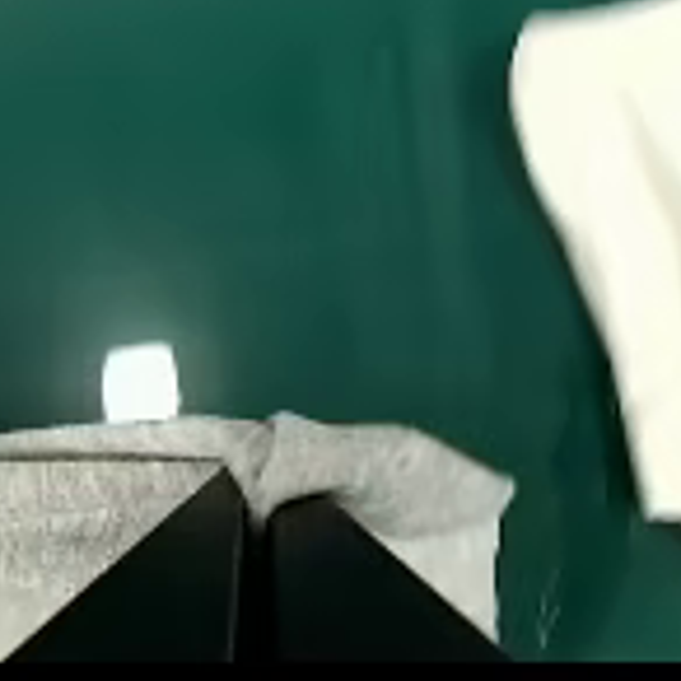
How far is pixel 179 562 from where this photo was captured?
125 mm

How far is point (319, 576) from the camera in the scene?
12.3 centimetres

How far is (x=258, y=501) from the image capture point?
15.0 centimetres

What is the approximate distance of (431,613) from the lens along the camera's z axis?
0.114 m

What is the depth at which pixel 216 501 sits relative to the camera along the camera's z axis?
0.147 m

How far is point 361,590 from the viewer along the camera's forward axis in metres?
0.119
